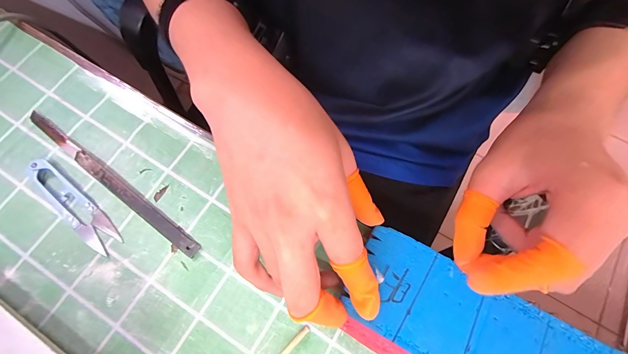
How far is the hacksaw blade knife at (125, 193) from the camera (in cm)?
25.0
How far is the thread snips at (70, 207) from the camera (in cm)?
24.3
